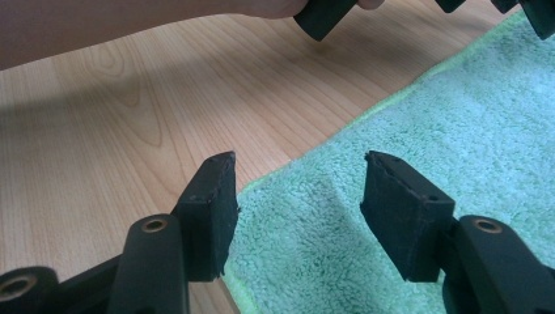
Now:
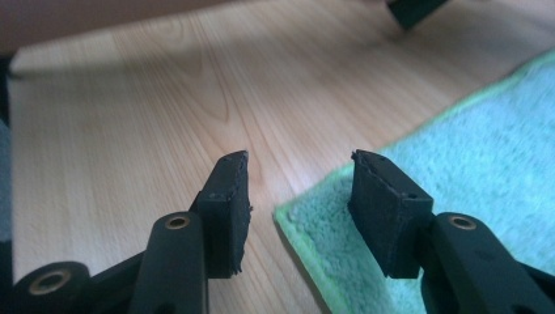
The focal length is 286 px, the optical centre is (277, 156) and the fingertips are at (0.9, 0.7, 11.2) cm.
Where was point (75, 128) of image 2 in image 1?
[15, 164]
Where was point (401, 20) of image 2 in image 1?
[310, 33]
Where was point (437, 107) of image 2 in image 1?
[348, 118]
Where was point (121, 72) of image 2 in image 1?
[62, 107]
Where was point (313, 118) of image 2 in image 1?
[238, 136]
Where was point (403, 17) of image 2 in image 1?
[312, 30]
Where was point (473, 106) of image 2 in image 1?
[377, 114]
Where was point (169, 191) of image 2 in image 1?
[103, 216]
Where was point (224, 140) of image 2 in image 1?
[157, 165]
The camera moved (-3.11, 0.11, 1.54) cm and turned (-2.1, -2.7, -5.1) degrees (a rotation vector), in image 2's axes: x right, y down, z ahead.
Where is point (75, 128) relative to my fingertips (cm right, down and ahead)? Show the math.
Same point in image 1: (15, 164)
Lens distortion: small
Corrected for the turn = (15, 164) rotated by (2.1, 2.7, 5.1) degrees = (39, 132)
Parallax in x = 39 - 75 = -36 px
Pixels from centre = 39 - 277 = -238 px
Depth = (focal length × move right - pixels from centre × move ahead) / parallax = (286 × (-3.11) - (-238) × 1.54) / (-36) = (-889.46 - (-366.52)) / (-36) = -522.94 / (-36) = 14.5 cm
Right of the camera ≈ -10.4 cm
Down from the camera ≈ -1.4 cm
Offset = (right, down, depth) - fingertips = (-10.4, -1.4, 14.5) - (0.9, 0.7, 11.2) = (-11.3, -2.1, 3.3) cm
Is that point where the fingertips would close? no
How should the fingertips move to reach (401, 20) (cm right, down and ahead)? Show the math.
Same point in image 1: (310, 33)
Lens distortion: small
Corrected for the turn = (310, 33) rotated by (2.1, 2.7, 5.1) degrees = (336, 24)
Parallax in x = 336 - 401 = -65 px
Pixels from centre = 336 - 277 = 59 px
Depth = (focal length × move right - pixels from centre × move ahead) / parallax = (286 × (-3.11) - 59 × 1.54) / (-65) = (-889.46 - 90.86) / (-65) = -980.32 / (-65) = 15.1 cm
Right of the camera = (x - centre x) × depth / focal length = (401 - 277) × 15.1 / 286 = 6.5 cm
Down from the camera = (y - centre y) × depth / focal length = (20 - 156) × 15.1 / 286 = -7.2 cm
Offset = (right, down, depth) - fingertips = (6.5, -7.2, 15.1) - (0.9, 0.7, 11.2) = (5.6, -7.9, 3.9) cm
Is that point where the fingertips would close? no
